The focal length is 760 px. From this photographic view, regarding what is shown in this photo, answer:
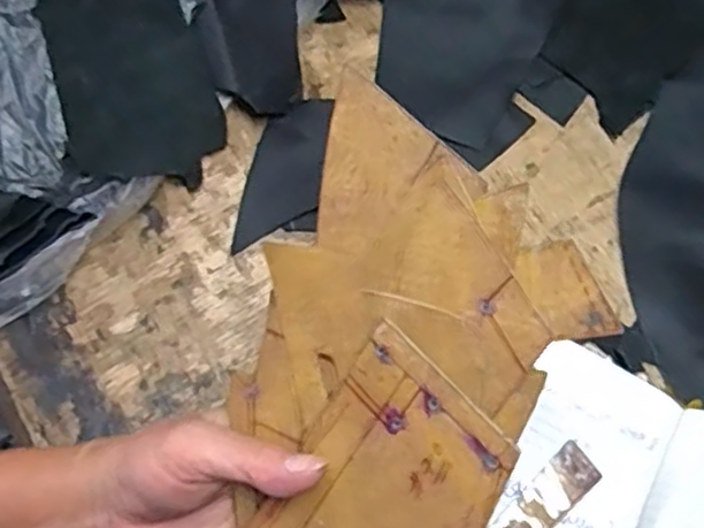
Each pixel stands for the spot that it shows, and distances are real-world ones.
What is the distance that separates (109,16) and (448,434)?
0.966 ft

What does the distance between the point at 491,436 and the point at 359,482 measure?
53 millimetres

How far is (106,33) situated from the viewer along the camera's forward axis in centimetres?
42.0

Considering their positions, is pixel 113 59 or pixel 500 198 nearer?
pixel 500 198

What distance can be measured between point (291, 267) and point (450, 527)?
0.11 m

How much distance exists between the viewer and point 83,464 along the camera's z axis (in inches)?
12.38

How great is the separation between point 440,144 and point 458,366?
81mm

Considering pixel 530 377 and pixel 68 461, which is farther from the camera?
pixel 68 461

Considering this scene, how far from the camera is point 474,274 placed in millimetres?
273

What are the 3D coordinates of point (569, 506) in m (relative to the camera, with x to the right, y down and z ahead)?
(0.107, 0.119, 0.367)

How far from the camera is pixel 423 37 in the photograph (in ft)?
1.55

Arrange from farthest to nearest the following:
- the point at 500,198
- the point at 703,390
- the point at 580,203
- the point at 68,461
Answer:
the point at 580,203 → the point at 703,390 → the point at 68,461 → the point at 500,198

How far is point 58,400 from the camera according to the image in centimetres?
40.1

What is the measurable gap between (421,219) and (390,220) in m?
0.01

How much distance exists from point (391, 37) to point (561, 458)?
269 mm

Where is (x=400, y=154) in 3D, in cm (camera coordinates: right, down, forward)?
(1.8, -4.0, 28.2)

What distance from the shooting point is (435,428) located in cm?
27.5

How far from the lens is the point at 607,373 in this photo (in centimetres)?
39.1

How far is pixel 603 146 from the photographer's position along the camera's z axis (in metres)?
0.46

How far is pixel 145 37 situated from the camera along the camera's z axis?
16.80 inches

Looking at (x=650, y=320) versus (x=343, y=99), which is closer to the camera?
(x=343, y=99)

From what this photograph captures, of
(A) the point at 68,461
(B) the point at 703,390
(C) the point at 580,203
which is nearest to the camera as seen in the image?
(A) the point at 68,461

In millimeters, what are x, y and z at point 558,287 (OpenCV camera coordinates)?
(74, 8, 269)
